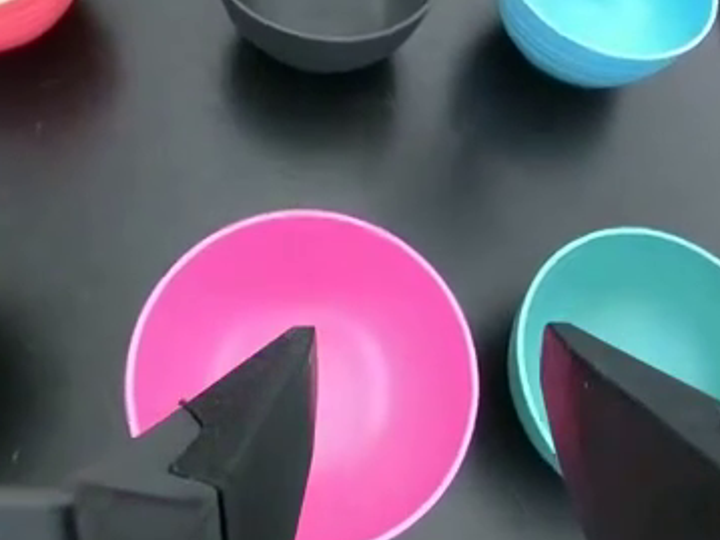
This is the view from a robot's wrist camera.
<question>what is distance of point x=319, y=243 to the camera
Report lengths in inches. A rough figure will do. Leave out the unit.</question>
<answer>12</answer>
<question>what is distance of point x=690, y=259 to the camera
Report lengths in inches. A rough figure will do. Leave out the unit.</question>
<answer>14</answer>
<question>what is distance of point x=327, y=440 to the camera
Report lengths in inches. A rough figure will do. Leave out the unit.</question>
<answer>13</answer>
<question>what is distance of point x=466, y=504 to the camera
Report lengths in inches. A rough figure will do. Leave out the unit.</question>
<answer>14</answer>
